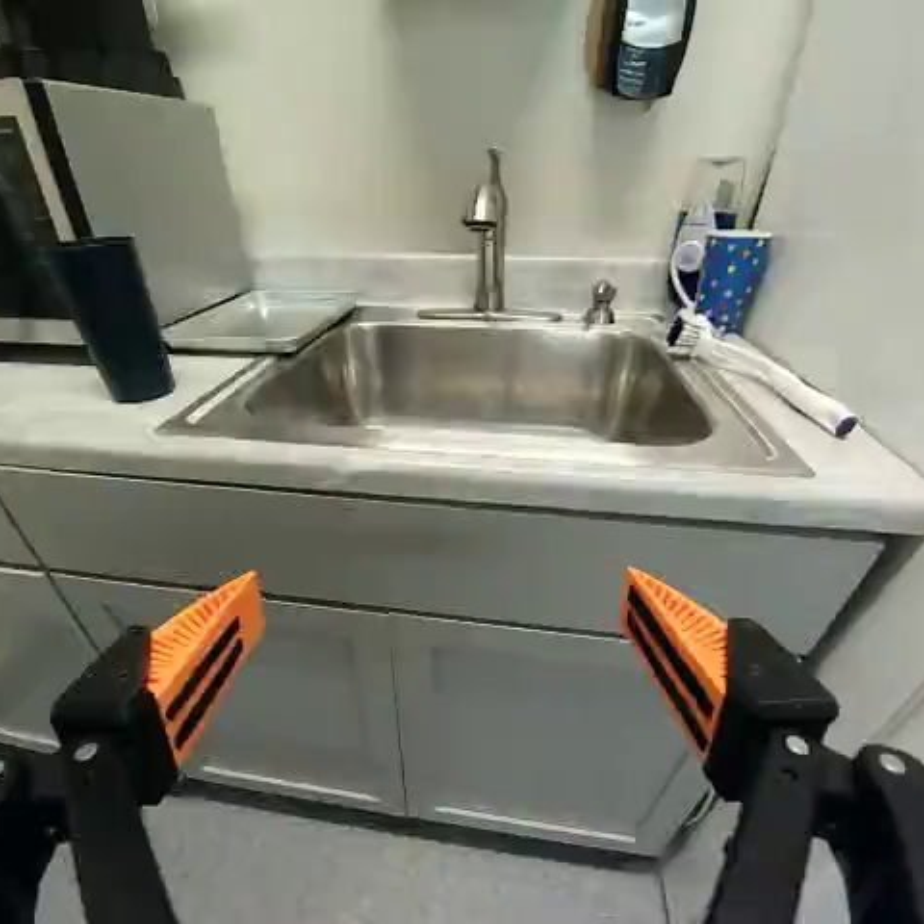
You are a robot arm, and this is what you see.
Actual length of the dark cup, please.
Roughly 0.170 m.
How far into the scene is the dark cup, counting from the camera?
Roughly 0.492 m.
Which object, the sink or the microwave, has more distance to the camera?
The sink.
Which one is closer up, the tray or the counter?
The counter.
